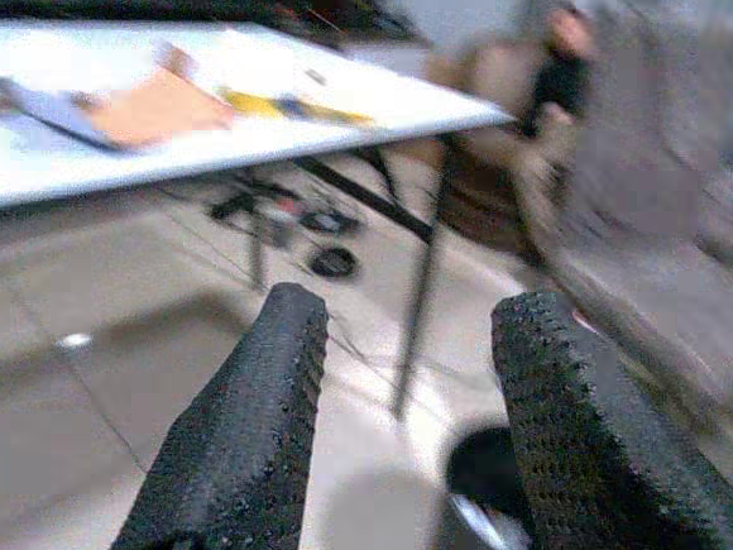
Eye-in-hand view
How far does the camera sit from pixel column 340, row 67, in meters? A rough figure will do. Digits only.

0.90

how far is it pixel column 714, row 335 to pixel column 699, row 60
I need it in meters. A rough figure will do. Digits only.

0.56

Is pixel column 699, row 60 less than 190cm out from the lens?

Yep

